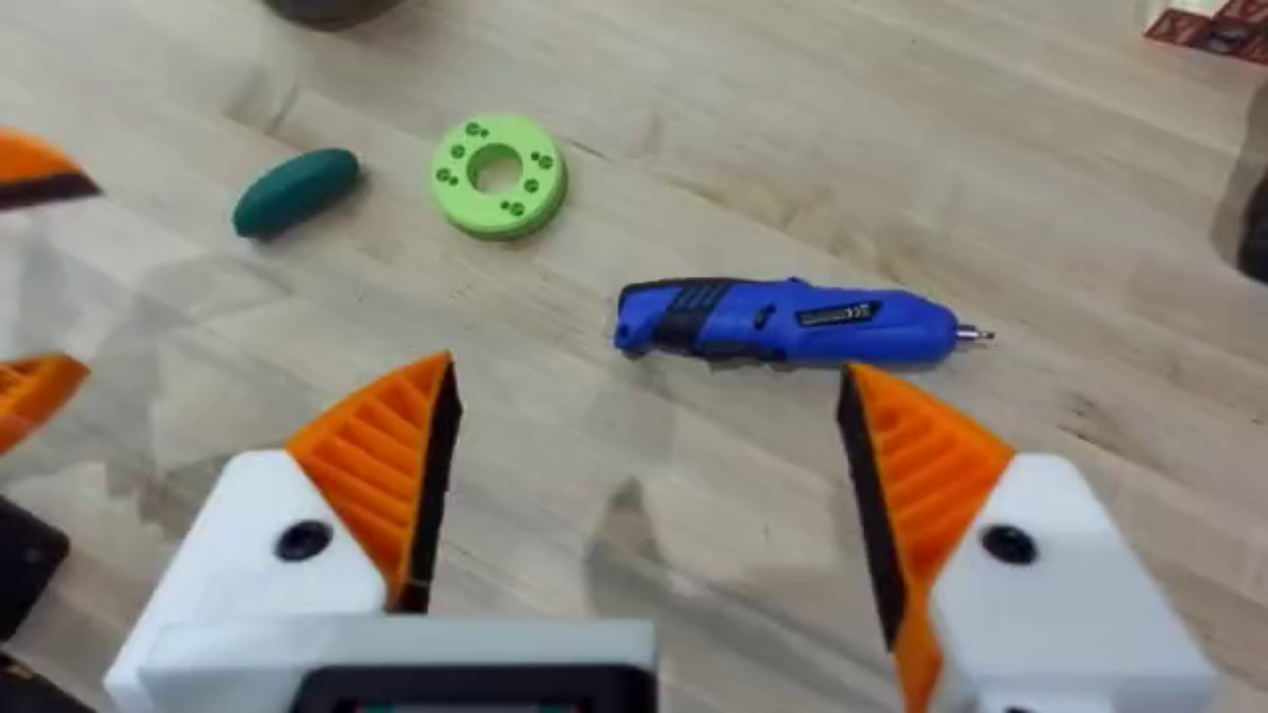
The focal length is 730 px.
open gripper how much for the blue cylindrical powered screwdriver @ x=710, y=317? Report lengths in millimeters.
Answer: 49mm.
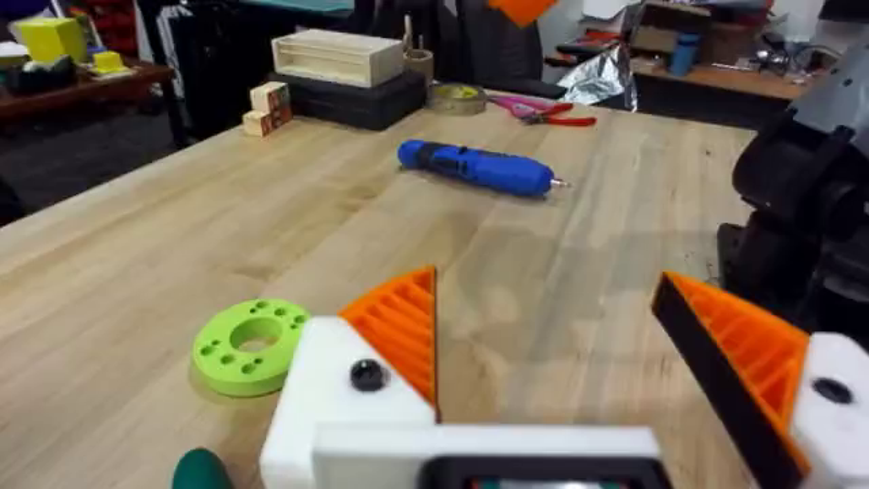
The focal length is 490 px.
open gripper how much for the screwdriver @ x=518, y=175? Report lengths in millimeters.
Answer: 41mm.
